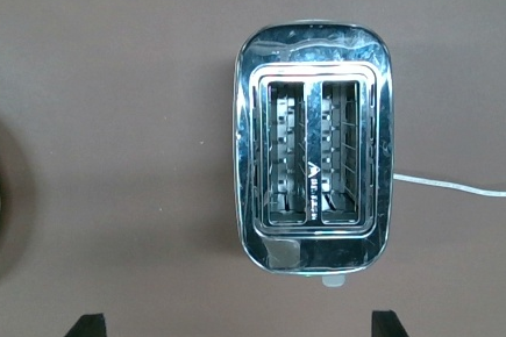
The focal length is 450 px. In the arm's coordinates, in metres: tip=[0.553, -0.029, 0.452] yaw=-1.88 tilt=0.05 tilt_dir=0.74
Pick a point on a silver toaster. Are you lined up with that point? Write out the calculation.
Silver toaster: pixel (314, 84)
Where the gripper would land: (267, 190)
Offset right in the image ~ 0.046 m
Offset up in the image ~ 0.102 m
Image right, in the arm's axes = (cos(yaw), sin(yaw)) = (cos(-1.88), sin(-1.88)) = (-0.304, -0.953)
Image up, in the arm's axes = (-sin(yaw), cos(yaw)) = (0.953, -0.304)
Move = offset right * image right + offset up * image up = 0.046 * (-0.304, -0.953) + 0.102 * (0.953, -0.304) = (0.083, -0.075) m
Goal = tip + move = (0.553, -0.029) + (0.083, -0.075) = (0.636, -0.104) m
Distance to move = sqrt(0.083**2 + (-0.075)**2) = 0.112 m
Lined up (within 0.02 m)? 0.112 >= 0.02, so no
